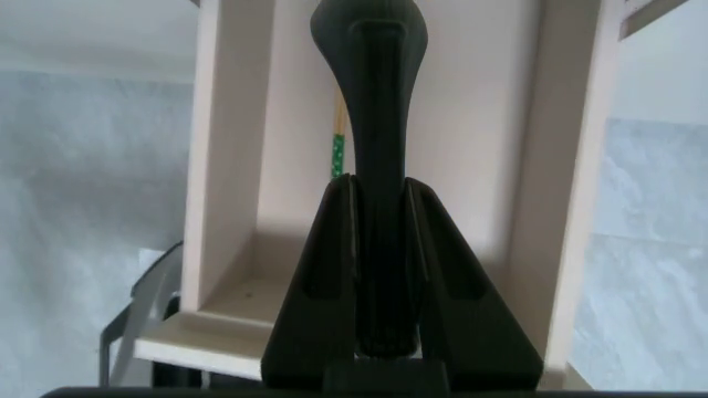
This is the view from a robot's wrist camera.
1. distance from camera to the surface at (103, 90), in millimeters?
about 881 millimeters
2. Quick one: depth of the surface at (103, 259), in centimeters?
about 93.7 centimeters
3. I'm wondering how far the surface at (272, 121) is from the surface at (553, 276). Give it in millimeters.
about 351 millimeters
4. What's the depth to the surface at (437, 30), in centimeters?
about 40.7 centimeters
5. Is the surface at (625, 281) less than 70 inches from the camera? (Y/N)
Y
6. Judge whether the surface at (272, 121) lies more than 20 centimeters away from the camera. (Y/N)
Y
